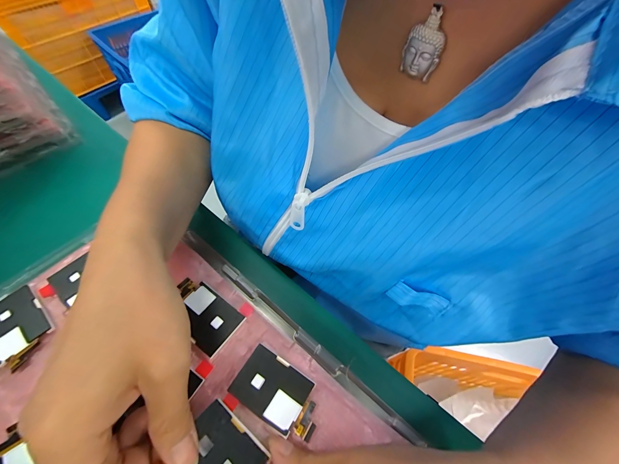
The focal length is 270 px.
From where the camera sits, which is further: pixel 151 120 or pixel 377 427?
pixel 151 120

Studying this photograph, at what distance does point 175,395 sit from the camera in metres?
0.135

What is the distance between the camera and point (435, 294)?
0.192 meters

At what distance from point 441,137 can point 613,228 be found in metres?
0.090

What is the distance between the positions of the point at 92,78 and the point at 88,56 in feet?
0.280

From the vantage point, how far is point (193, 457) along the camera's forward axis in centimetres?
13.9

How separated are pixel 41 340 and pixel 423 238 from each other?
27.0cm

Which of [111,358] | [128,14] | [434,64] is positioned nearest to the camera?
[111,358]

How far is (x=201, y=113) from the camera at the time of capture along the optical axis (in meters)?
0.240

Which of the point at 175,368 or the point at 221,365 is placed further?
the point at 221,365

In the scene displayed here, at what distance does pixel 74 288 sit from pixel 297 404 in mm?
188

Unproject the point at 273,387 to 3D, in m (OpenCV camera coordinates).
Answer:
(-0.023, 0.101, 0.176)

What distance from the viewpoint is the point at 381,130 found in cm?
16.7

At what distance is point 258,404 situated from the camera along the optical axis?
171 millimetres

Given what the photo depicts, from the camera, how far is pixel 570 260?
14.2 cm

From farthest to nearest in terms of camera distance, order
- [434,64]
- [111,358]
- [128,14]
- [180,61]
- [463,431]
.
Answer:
[128,14], [180,61], [463,431], [434,64], [111,358]

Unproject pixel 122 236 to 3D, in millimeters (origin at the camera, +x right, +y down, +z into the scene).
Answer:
(-103, 2, 150)

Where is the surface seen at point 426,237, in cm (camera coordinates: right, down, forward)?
(7.7, 0.4, 17.9)

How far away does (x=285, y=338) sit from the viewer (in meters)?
0.199

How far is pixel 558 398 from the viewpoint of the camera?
160 millimetres

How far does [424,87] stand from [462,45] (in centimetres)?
2.8

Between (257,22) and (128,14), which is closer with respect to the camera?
(257,22)

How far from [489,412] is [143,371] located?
789 millimetres
